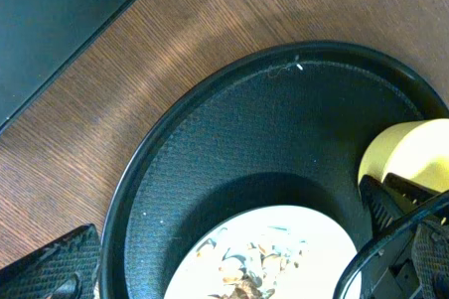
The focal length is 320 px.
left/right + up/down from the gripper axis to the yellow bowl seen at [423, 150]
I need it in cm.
In the gripper's frame, pointing the fingers straight at the yellow bowl seen at [423, 150] calls for a shift of 15.0 centimetres to the right and 7.7 centimetres down.
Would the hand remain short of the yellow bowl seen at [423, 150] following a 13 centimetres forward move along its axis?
Yes.
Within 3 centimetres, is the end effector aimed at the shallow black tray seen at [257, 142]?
No.
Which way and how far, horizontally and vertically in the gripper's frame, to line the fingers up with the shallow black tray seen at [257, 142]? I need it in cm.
Shift 0.2 centimetres to the left and 6.2 centimetres down.
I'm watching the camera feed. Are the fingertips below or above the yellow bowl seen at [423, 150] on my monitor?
In the image, the fingertips are below the yellow bowl seen at [423, 150].
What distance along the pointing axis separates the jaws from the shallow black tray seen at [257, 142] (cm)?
17.1 centimetres from the fingertips.
